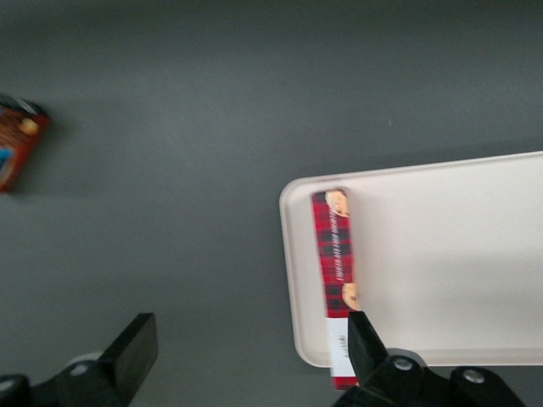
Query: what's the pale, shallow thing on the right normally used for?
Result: It's a tray, normally used for holding or carrying items.
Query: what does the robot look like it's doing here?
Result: It looks like it's picking up or placing packaged snacks at a tray.
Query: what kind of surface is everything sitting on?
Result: Everything is on a plain, dark grey flat surface.
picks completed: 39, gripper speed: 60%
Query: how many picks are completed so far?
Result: 39 picks are completed so far.
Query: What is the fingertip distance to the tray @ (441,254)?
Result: 332 millimeters.
